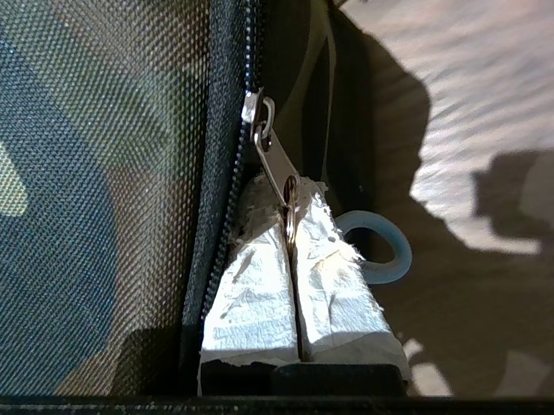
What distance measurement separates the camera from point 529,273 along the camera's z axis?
20.0 centimetres

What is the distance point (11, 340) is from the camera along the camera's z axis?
0.346 ft

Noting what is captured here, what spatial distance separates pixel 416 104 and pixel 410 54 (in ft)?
0.10

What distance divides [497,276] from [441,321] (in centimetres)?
3.9

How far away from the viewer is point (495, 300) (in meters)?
0.21

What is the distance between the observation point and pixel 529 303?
0.657ft

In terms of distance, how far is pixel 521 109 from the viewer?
0.20m

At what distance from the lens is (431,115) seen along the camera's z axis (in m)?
0.22

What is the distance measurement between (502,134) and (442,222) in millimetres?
55

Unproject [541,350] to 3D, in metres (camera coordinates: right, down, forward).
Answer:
(0.134, 0.073, 0.198)

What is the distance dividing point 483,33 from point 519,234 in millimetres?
109

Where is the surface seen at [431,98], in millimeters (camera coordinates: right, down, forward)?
(87, -62, 219)

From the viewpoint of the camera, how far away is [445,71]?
21.6 centimetres

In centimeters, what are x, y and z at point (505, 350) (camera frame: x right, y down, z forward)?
(12.0, 7.6, 20.5)

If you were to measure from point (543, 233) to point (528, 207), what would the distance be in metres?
0.01

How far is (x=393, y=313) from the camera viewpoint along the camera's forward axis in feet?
0.75

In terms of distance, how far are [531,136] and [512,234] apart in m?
0.05

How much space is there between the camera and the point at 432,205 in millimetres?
221
